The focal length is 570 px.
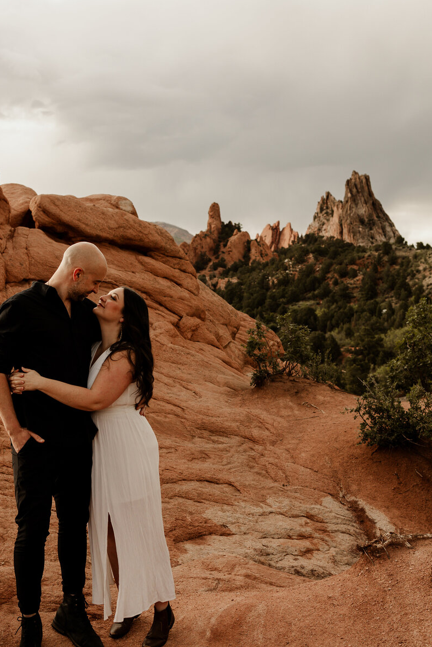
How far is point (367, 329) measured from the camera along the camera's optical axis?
34.7 m

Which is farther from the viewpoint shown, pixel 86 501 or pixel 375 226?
pixel 375 226

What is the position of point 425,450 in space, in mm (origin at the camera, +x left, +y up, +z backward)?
(-4289, -2621, -11501)

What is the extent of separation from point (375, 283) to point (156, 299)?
39.2 m

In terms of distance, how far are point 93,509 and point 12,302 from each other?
4.92ft

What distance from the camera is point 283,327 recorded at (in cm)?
1620

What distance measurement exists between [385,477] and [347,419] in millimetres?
2133

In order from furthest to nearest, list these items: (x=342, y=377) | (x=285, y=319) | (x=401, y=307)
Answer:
1. (x=401, y=307)
2. (x=342, y=377)
3. (x=285, y=319)

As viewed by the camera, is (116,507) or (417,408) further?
(417,408)

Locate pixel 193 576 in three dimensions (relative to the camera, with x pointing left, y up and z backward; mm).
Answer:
(233, -2566, -5628)

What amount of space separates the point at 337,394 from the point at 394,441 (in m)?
3.68

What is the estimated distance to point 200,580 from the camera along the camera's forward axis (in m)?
5.49

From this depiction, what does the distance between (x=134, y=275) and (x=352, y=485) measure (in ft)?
26.3

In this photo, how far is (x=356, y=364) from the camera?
29.6 meters

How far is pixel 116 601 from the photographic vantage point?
4392 mm

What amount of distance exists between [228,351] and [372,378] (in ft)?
17.0

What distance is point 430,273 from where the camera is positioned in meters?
50.3

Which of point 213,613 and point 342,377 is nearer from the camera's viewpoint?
point 213,613

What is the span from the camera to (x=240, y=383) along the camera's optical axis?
14.7 metres

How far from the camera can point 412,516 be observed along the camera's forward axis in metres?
9.84

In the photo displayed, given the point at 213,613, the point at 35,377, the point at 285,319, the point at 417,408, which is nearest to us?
the point at 35,377

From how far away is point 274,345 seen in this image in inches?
690

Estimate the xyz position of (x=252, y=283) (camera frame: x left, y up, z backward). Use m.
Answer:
(-3.40, 3.77, -53.64)
